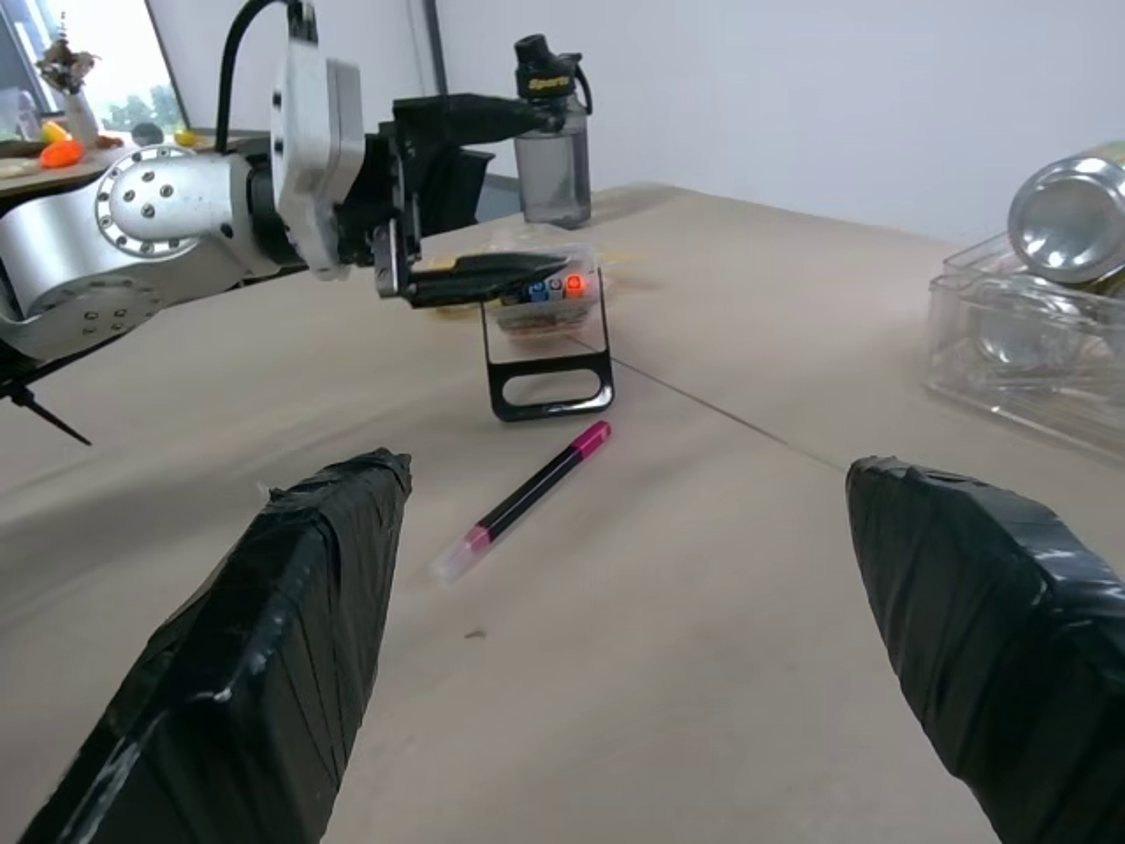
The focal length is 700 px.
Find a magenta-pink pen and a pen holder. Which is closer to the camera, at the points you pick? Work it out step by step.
Magenta-pink pen: pixel (501, 517), depth ≈ 34.0 cm
Pen holder: pixel (549, 361), depth ≈ 42.3 cm
Comparison: 34.0 < 42.3
Closer to the camera: magenta-pink pen
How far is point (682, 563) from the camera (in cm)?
31.1
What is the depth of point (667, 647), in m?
0.27
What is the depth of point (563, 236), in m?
0.76
